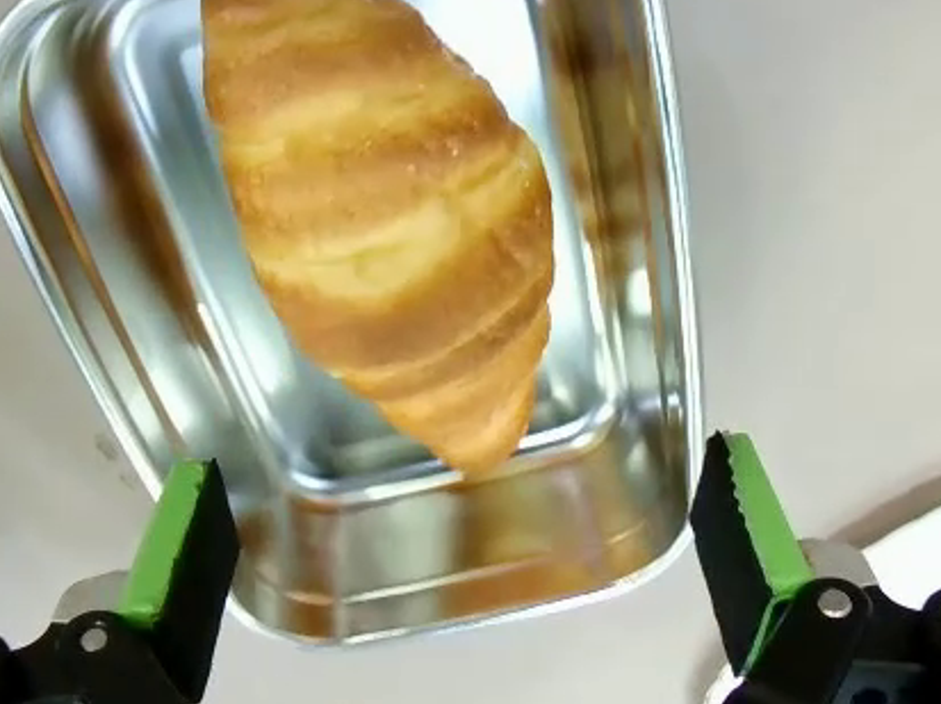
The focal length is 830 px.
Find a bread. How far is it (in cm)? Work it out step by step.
Location: (393, 206)
Edges: (247, 244), (541, 163)
Size in the image = sqrt((541 - 247)**2 + (244 - 163)**2) = 305 px
Physical size ~ 6.4 cm
Distance from the camera = focal length * physical size / size in the image = 830 * 6.4 / 305 = 17.4 cm
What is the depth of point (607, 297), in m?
0.222
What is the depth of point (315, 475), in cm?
24.6
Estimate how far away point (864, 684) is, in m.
0.085
